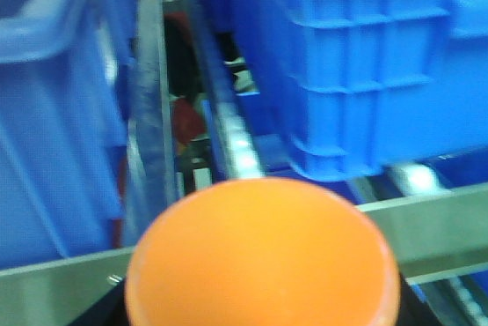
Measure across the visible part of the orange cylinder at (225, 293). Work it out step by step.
Real size ≈ 4.9 cm
Edges: (125, 293), (399, 293)
Size in pixels = 399 - 125 = 274 px
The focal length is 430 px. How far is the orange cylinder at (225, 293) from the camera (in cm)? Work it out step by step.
Depth = focal length * real size / size in pixels = 430 * 4.9 / 274 = 7.7 cm
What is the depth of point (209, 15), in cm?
67.1
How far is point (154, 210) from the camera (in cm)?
32.2
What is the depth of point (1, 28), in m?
0.193
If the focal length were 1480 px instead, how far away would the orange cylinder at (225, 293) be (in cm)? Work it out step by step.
Depth = focal length * real size / size in pixels = 1480 * 4.9 / 274 = 26.5 cm
